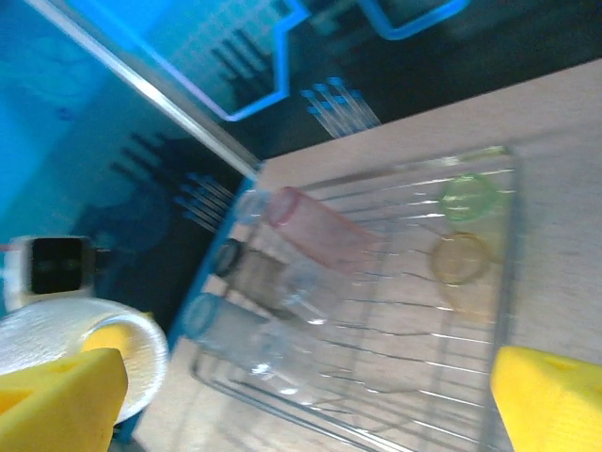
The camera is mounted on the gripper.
Between the orange cup at pixel 458,257 and the grey cup at pixel 230,256, the one closer to the gripper's fingertips is the orange cup.
To come in line with the gripper, the blue cup at pixel 202,315 has to travel across the image to the right.
Looking at the image, the pink cup at pixel 320,231 is positioned relative to the blue cup at pixel 202,315 in this vertical direction: up.
